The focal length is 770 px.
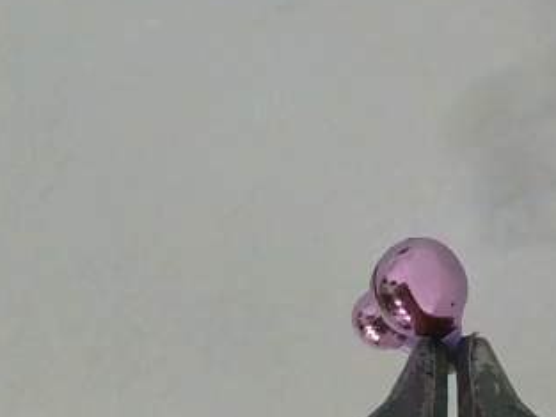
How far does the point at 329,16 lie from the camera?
180 mm

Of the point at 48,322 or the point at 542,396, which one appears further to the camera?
the point at 48,322

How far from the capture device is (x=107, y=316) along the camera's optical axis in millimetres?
208

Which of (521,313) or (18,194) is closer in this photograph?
(521,313)

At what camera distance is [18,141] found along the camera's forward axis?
0.203 m

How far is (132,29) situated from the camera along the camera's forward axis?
0.191m

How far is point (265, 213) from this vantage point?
7.61 inches

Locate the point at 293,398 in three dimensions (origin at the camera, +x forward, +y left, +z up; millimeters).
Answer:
(203, -5, -50)

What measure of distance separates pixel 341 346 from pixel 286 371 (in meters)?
0.016

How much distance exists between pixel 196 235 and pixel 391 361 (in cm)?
5.8

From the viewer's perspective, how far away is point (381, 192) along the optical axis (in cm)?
18.6

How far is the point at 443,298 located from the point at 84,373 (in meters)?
0.112

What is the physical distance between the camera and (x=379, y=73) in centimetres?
18.0

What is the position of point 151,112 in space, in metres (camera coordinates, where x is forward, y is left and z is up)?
(0.194, 0.028, 0.022)

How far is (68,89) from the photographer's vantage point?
197mm

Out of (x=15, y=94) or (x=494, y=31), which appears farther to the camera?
(x=15, y=94)

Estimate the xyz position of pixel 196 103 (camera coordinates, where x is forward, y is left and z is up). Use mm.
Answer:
(191, 18, 24)

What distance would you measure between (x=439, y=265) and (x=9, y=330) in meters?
0.123

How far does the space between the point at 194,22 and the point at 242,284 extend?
6.4 centimetres

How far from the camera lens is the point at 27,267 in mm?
210
